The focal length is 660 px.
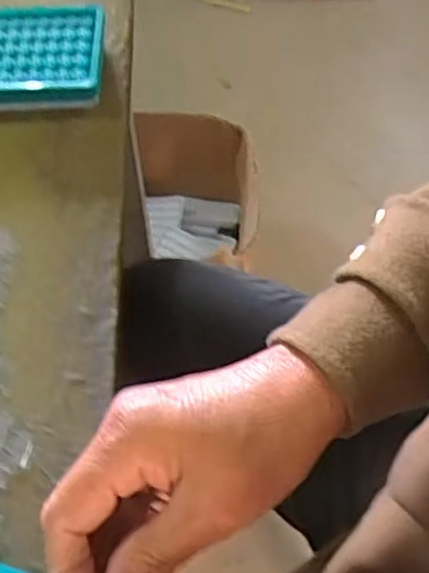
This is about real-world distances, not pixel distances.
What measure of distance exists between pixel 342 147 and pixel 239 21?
0.43m

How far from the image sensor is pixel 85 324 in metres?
0.39

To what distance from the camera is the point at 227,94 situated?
1.47 meters

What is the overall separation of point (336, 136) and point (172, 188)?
49.9 centimetres

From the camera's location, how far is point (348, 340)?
275 millimetres

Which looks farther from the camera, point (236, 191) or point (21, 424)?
point (236, 191)

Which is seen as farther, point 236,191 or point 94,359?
point 236,191

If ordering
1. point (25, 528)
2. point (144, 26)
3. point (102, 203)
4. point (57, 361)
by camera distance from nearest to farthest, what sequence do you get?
point (25, 528) → point (57, 361) → point (102, 203) → point (144, 26)

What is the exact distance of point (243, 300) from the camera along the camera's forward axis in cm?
47.4

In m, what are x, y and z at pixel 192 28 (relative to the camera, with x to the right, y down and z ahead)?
(-0.052, -0.626, 1.561)

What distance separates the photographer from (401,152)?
1557 mm

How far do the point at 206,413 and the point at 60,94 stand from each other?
0.30 m

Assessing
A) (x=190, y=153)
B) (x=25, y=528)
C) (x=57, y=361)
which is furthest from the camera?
(x=190, y=153)

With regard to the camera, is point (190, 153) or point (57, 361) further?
point (190, 153)

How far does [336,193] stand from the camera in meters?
1.47

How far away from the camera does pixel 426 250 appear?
11.39 inches

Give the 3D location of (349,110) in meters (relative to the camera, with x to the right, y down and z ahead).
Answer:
(0.313, -0.407, 1.512)

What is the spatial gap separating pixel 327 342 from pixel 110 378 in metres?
0.15

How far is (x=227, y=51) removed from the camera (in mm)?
1540

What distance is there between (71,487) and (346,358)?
4.59 inches

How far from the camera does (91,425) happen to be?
0.36 metres

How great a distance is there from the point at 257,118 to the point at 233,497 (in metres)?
1.29

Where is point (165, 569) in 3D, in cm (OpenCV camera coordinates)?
(-1.8, 10.3, 25.4)
